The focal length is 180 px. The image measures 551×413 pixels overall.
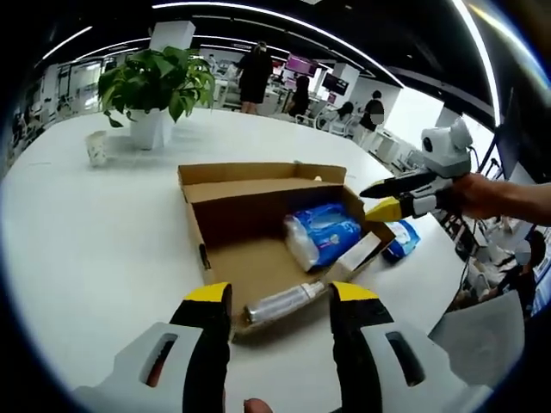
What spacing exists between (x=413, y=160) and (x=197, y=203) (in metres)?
5.018

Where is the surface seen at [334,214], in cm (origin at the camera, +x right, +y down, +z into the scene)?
(9.2, 1.7, 31.2)

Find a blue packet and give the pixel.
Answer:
(403, 241)

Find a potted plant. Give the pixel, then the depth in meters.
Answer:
(155, 90), 0.280 meters

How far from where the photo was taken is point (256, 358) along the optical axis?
155 millimetres

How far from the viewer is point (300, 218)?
11.53 inches

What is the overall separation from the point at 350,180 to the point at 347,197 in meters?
0.311

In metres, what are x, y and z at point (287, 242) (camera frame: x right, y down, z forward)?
(0.010, 0.062, 0.303)

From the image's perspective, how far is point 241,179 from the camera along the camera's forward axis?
0.387 meters

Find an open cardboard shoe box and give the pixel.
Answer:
(258,185)

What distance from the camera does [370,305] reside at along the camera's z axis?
7.5cm

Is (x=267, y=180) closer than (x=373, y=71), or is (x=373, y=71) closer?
(x=267, y=180)

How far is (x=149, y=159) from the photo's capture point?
374 mm

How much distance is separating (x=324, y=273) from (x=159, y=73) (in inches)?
20.92

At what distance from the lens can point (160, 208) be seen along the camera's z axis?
0.278 metres

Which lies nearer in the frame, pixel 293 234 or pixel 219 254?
pixel 219 254

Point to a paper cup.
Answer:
[97, 148]

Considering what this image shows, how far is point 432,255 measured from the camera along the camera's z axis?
1.382 feet

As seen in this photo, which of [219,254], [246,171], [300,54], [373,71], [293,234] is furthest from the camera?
[300,54]

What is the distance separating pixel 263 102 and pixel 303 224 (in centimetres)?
281.6

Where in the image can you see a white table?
(95, 249)

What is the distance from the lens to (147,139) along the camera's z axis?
15.07 inches
